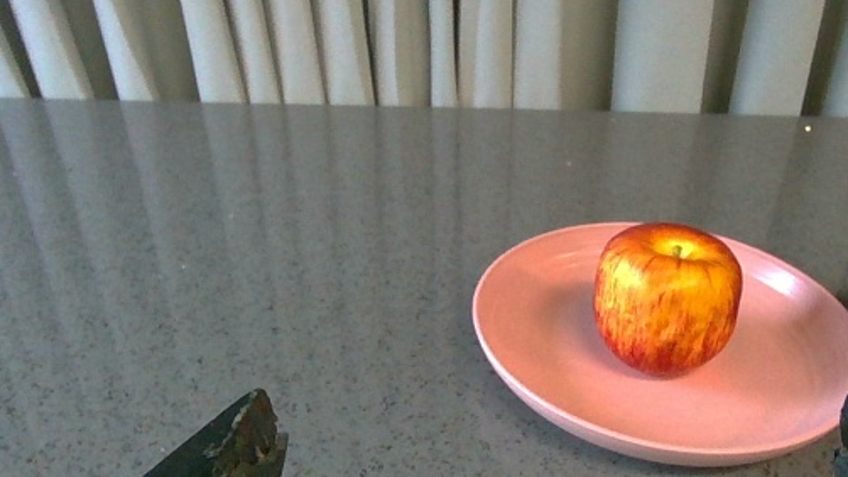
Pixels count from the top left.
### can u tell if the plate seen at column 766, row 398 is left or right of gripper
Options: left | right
right

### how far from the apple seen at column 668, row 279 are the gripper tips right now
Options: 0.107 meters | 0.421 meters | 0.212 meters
0.212 meters

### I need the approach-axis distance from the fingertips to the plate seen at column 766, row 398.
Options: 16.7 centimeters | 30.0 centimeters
16.7 centimeters

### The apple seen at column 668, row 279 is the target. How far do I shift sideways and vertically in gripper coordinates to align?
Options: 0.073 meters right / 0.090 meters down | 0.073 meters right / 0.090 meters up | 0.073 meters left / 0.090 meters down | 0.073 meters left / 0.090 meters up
0.073 meters right / 0.090 meters down

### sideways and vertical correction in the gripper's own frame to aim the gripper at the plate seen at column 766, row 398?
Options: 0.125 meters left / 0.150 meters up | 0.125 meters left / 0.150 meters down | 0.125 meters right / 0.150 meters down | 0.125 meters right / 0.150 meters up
0.125 meters right / 0.150 meters down

